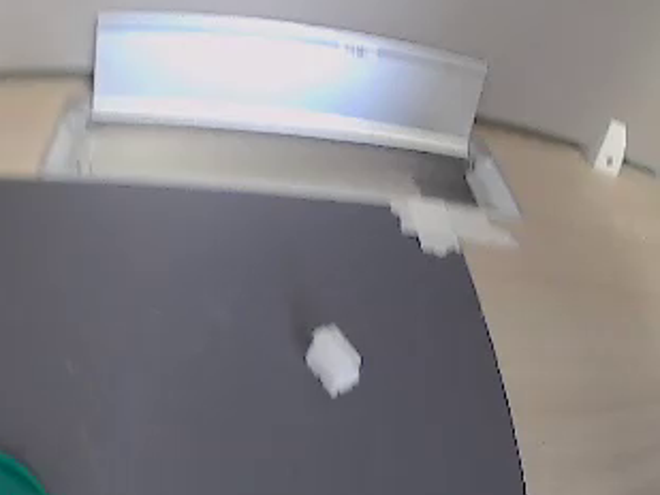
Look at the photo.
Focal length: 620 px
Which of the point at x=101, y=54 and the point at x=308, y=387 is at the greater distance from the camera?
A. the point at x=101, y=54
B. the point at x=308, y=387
A
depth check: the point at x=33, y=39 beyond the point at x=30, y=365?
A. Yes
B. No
A
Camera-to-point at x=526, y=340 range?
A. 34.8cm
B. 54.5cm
A
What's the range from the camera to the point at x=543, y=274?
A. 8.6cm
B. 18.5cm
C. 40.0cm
C
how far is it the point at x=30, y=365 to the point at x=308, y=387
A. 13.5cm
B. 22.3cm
A
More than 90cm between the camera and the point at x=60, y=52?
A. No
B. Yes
A
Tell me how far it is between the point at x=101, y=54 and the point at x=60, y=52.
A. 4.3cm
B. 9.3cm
A
